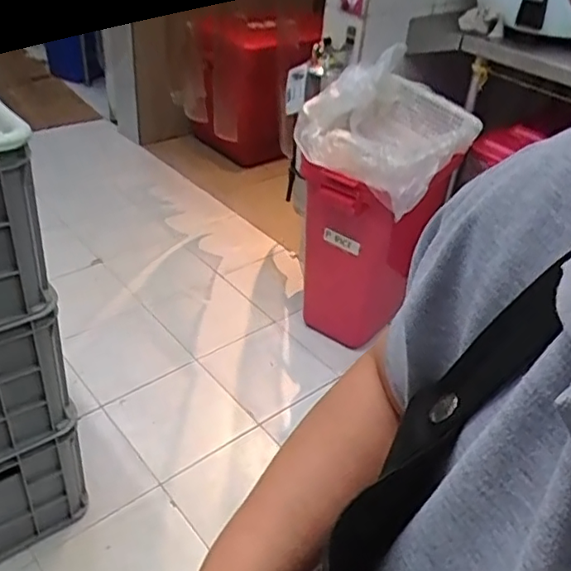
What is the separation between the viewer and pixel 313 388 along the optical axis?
178.5cm

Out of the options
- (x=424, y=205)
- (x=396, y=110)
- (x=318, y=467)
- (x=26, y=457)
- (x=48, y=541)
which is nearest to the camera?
(x=318, y=467)

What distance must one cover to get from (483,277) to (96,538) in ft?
4.363

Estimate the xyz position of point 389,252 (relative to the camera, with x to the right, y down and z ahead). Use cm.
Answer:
(27.8, -8.8, 161.1)

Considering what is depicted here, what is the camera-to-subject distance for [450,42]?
66.78 inches

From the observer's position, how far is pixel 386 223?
1.559 metres

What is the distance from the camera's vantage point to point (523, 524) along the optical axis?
194 millimetres

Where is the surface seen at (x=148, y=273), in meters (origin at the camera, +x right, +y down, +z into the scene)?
(-0.476, -0.042, 2.090)

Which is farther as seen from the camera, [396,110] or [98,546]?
[396,110]

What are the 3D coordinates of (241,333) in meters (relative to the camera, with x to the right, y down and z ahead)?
(-0.148, 0.161, 2.003)

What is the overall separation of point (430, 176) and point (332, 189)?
0.873 ft

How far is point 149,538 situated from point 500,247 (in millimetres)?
1319

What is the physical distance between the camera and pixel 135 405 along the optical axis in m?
1.678

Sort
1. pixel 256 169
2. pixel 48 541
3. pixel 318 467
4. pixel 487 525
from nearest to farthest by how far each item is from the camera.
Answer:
1. pixel 487 525
2. pixel 318 467
3. pixel 48 541
4. pixel 256 169

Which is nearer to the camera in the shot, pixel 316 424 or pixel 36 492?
pixel 316 424

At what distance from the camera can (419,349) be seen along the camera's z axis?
26.7 cm

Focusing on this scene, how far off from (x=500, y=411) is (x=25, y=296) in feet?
3.015

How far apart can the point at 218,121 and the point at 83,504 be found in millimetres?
1185

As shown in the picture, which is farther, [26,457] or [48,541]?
[48,541]

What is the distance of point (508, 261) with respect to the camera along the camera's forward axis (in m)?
0.229

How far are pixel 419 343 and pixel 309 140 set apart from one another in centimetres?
133.7

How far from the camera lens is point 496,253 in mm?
235

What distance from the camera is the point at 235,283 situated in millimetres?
2123
